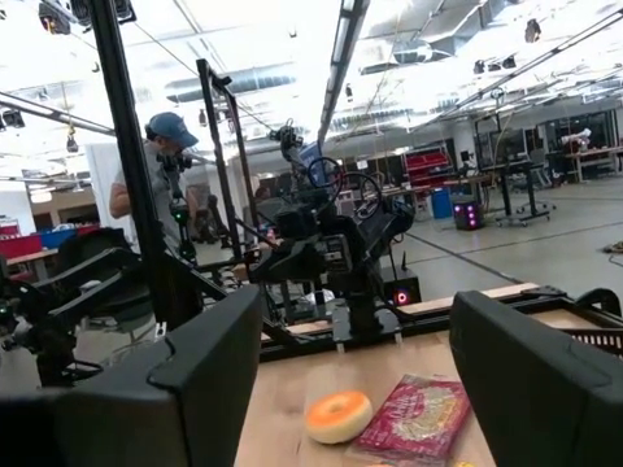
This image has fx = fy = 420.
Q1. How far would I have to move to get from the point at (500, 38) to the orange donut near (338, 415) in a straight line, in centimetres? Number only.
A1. 589.5

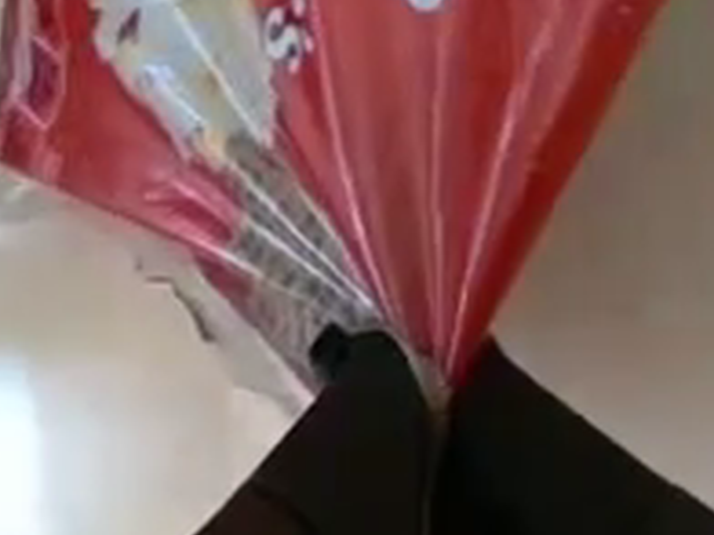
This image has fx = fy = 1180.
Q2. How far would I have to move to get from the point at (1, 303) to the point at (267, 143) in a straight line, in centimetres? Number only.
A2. 10.7

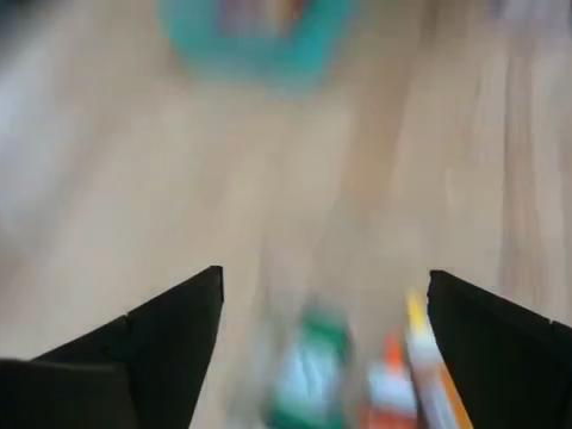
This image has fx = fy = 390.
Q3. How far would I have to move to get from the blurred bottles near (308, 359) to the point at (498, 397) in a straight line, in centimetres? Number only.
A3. 20.4

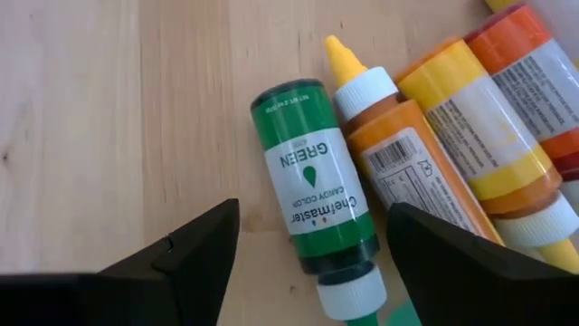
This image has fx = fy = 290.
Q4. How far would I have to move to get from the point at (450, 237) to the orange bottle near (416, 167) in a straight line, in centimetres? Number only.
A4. 3.5

